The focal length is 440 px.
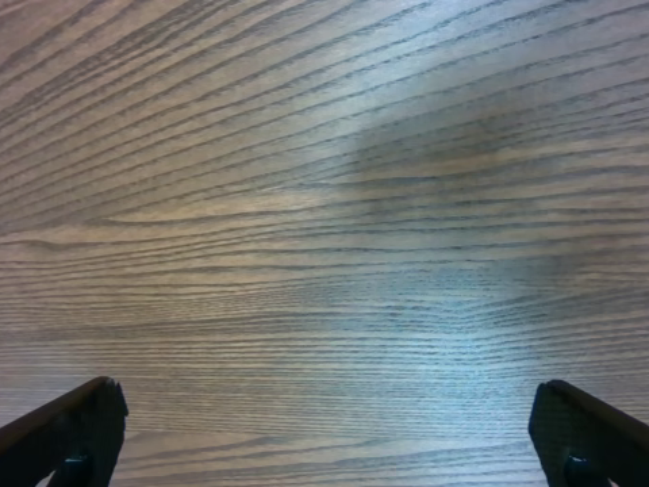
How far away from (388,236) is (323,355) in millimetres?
85

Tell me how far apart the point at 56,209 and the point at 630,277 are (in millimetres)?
320

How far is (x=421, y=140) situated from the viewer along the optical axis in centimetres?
20.2

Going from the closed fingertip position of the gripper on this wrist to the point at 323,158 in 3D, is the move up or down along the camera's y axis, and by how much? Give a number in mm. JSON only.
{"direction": "up", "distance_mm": 76}

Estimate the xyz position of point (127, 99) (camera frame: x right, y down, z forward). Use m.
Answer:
(-0.106, -0.077, 0.235)

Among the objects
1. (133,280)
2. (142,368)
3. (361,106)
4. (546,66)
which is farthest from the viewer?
(142,368)

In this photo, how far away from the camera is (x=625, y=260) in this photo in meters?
0.195

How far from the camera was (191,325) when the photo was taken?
277 mm

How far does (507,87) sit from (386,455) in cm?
21.9

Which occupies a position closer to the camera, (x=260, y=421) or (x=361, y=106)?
(x=361, y=106)

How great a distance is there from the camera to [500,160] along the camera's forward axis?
0.640 ft

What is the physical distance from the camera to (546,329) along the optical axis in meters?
0.216

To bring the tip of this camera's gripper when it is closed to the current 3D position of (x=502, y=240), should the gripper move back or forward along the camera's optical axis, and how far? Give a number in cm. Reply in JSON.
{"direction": "forward", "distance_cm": 11.2}

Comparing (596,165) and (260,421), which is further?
(260,421)

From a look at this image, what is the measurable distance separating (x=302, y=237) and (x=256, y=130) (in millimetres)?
60

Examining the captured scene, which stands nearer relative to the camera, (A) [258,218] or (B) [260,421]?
(A) [258,218]

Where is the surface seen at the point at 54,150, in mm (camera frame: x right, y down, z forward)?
(-160, -55, 259)

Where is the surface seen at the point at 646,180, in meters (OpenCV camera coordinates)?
(0.136, -0.027, 0.182)

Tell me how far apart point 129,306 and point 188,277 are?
54mm

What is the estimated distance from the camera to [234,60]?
21.2 cm

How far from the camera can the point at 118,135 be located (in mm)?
244

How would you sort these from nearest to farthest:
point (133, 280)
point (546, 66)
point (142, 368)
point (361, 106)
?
point (546, 66), point (361, 106), point (133, 280), point (142, 368)

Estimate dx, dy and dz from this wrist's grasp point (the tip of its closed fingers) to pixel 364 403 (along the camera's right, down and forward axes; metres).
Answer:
(0.023, 0.061, 0.167)

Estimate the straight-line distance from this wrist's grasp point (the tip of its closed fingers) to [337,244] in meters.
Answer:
0.140

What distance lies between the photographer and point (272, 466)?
302mm

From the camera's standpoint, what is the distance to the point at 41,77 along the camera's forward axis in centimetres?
24.5

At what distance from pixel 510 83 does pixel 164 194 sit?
18.6 centimetres
